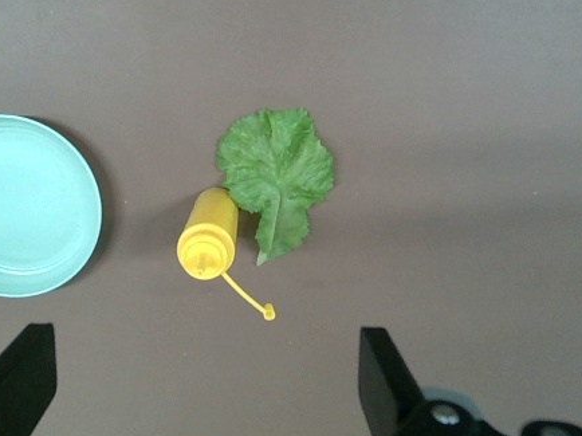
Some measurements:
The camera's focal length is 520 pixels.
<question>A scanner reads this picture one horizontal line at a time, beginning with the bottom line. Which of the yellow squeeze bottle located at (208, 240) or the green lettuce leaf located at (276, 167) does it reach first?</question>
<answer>the yellow squeeze bottle</answer>
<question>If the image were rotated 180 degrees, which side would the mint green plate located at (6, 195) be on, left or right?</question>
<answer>right</answer>
